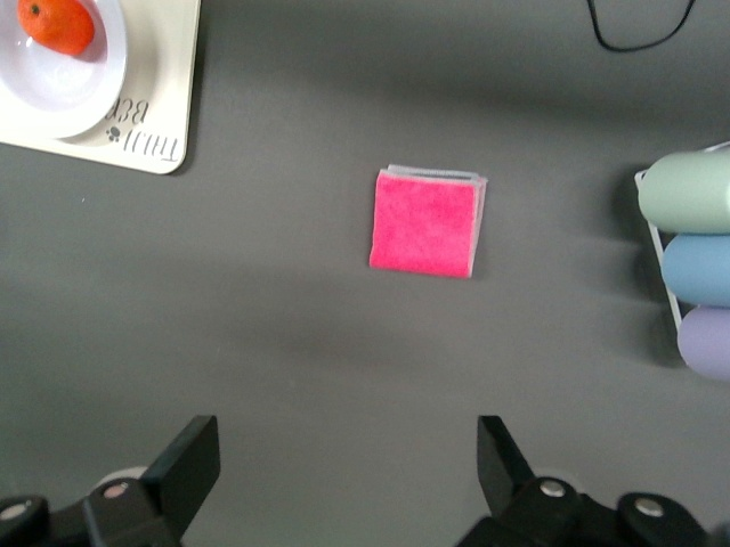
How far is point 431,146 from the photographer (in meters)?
0.51

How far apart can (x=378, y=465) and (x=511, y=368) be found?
223mm

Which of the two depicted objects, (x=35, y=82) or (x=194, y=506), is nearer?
(x=194, y=506)

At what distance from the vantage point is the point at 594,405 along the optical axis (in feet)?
1.75

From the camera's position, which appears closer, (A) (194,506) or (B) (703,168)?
(A) (194,506)

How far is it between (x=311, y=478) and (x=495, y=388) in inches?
11.24

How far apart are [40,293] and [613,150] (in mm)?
780

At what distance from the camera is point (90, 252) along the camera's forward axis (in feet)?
2.00

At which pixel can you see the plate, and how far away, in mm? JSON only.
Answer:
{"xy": [75, 90], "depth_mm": 571}

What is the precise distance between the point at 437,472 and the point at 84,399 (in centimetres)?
52.5

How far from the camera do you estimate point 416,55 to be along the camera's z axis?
1.636ft

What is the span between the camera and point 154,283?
0.60 metres

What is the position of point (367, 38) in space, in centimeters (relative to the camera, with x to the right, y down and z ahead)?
(-0.1, -27.2, 50.4)

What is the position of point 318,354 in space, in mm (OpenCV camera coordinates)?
(-66, 105, 581)

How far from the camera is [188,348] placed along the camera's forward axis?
61.1 cm

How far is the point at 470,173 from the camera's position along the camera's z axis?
50.8 cm

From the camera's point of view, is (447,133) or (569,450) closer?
(447,133)

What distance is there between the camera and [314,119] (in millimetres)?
529
